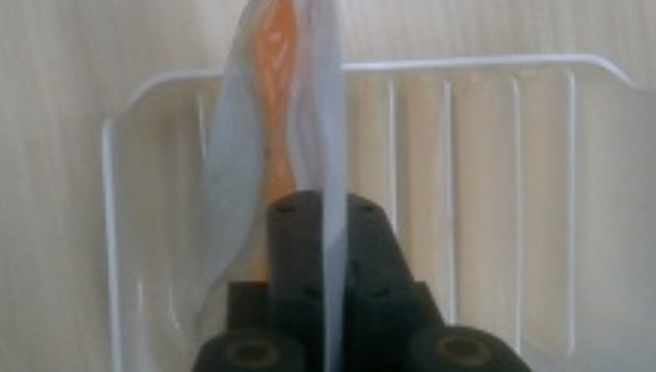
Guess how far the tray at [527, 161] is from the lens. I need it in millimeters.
333
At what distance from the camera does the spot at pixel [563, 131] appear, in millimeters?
326
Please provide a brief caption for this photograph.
Gripper above a clear ridged tray
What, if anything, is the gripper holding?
An orange item in clear plastic wrapping
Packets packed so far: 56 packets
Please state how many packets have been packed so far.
56 packets
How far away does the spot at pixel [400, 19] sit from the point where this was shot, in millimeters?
339
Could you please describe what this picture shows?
A dark gripper holds an orange item in clear plastic wrapping over a transparent ridged tray on a pale wood-grain surface.
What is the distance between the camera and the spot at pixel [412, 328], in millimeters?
81
